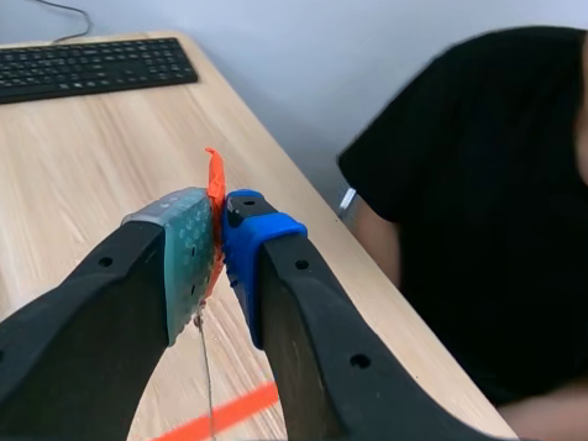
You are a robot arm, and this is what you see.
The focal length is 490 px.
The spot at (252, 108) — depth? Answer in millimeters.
953 millimeters
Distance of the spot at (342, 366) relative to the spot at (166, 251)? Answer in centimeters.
4.8 centimeters
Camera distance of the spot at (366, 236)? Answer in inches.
28.5 inches
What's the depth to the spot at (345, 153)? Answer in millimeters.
729 millimeters
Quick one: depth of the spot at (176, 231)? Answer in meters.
0.104 meters
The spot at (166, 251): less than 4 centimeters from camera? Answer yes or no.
No
